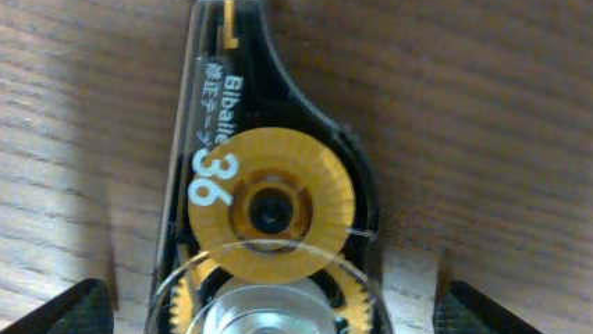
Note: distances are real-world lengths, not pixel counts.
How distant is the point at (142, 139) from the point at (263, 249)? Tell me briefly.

roughly 3.2 cm

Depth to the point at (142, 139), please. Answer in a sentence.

It's 8.7 cm away.

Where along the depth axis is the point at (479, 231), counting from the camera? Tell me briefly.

Estimated at 9.5 cm.

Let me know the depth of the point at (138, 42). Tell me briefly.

Maybe 8.2 cm.

